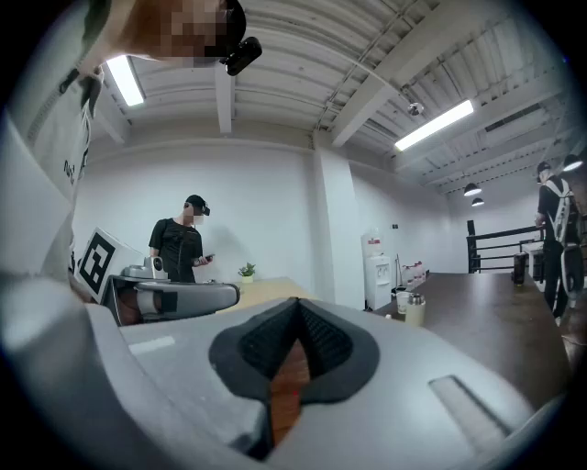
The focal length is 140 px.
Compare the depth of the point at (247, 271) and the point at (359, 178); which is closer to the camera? Of the point at (247, 271) and the point at (359, 178), the camera is closer to the point at (247, 271).
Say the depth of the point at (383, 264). The range from the camera to the point at (383, 264) is 1.85m.
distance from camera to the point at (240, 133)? From where the picture was taken, the point at (240, 133) is about 1.61m away.
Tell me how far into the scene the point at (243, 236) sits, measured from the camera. The estimated depth of the point at (243, 236) from the camera is 1.58m.
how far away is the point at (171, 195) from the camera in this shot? By my estimate, the point at (171, 195) is 1.32m from the camera.
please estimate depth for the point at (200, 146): The camera sees the point at (200, 146) at a depth of 1.48m.
